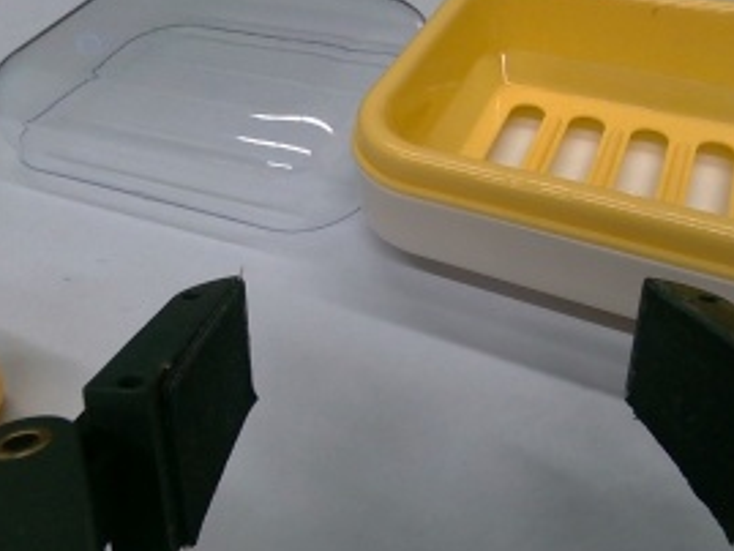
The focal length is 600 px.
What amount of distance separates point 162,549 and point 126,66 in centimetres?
21.2

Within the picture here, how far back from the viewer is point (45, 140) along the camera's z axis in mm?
208

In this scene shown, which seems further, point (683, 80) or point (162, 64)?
point (162, 64)

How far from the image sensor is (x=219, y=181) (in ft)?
0.603

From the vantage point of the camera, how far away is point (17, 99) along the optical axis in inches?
8.94

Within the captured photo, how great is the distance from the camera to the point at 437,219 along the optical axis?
13.0 centimetres

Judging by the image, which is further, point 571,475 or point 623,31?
point 623,31

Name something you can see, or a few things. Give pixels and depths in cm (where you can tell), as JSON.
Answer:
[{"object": "clear plastic lid", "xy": [208, 96]}, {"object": "yellow soap dish", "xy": [686, 173], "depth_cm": 15.4}]

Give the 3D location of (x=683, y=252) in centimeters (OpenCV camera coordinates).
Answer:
(5.9, -0.4, 10.7)

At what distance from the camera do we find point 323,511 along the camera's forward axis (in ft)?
0.380

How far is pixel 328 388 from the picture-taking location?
5.25 inches

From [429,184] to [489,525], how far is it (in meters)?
0.069

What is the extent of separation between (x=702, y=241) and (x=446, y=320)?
58 millimetres

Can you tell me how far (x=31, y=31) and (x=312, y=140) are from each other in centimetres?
15.7

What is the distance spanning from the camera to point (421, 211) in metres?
0.130

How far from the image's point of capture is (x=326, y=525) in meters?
0.114

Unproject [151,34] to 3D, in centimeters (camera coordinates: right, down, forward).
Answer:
(-8.8, -9.9, 25.0)

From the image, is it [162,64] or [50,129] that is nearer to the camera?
[50,129]
